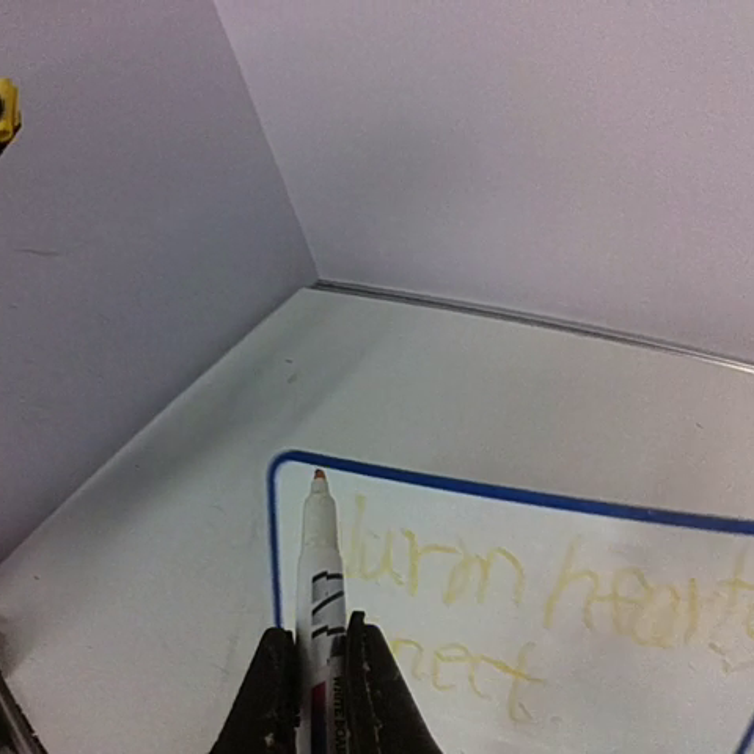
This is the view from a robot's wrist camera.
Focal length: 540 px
Query: Approach-axis distance from fingertips to the yellow cap seen at column 7, row 90, please. Use metres. Number only.
Result: 0.218
Query: What side-to-side motion aligns the claw with the marker seen at column 321, row 608, in metres?
Result: left by 0.002
Query: Is the whiteboard seen at column 547, row 621 left or right of the robot hand?
Result: right
Query: need to line the fingers up with the yellow cap seen at column 7, row 90, which way, left or right?
Result: left
